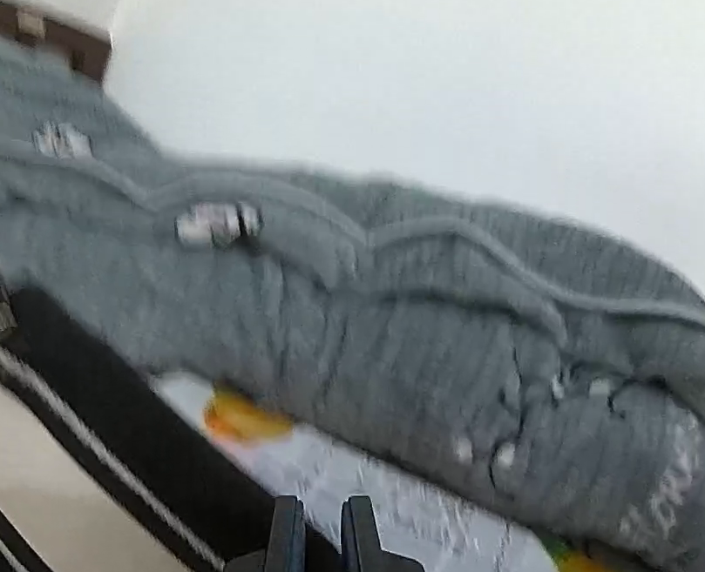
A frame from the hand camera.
### How far is point [418, 261] from where the picture was taken, in mm? No need to be exact.
383 millimeters

### Quick one: depth of point [311, 62], in mm? No need to be exact.
704 millimeters

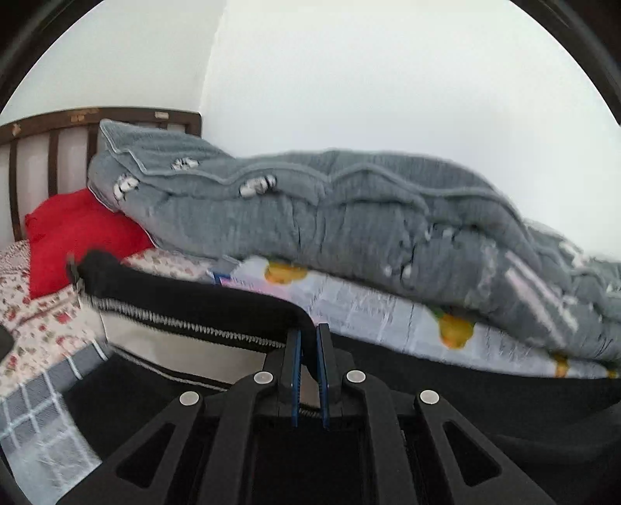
### How far is point [139, 101] from where the picture was taken, in mm? No need to be exact.
461 millimeters

### Quick one: depth of point [252, 210], in mm? No need to be exact.
362 millimeters

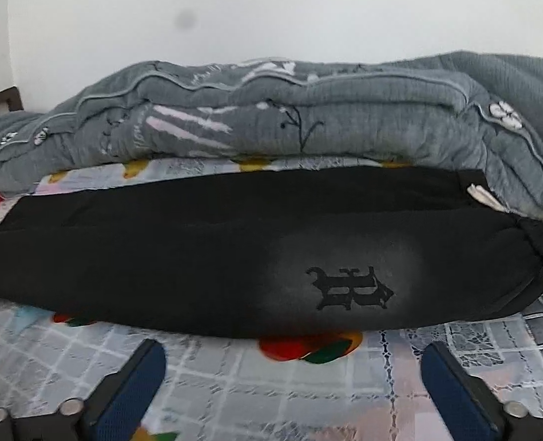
### How far is point [460, 292] from where the picture was taken, in mm? No need to be exact.
220 millimeters

### Quick one: depth of point [538, 316], in mm? No need to be exact.
199 millimeters

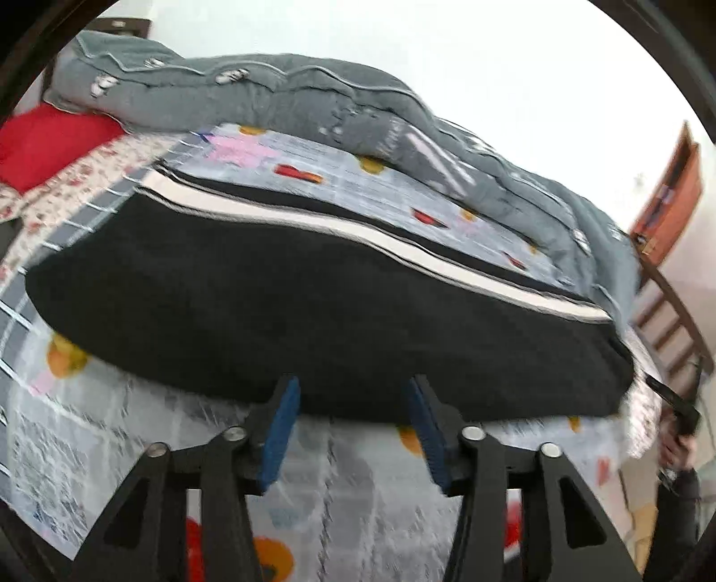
### How far is point [381, 352] from where the picture was taken, in mm? No need to be exact.
189 millimeters

### Quick one: depth of point [542, 277], in mm? No need to be exact.
556 millimeters

